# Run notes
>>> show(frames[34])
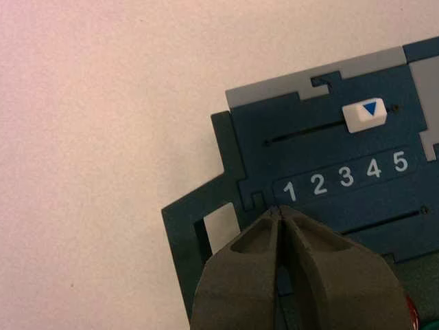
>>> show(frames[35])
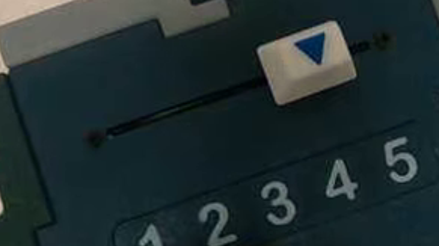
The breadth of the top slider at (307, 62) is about 2 centimetres.
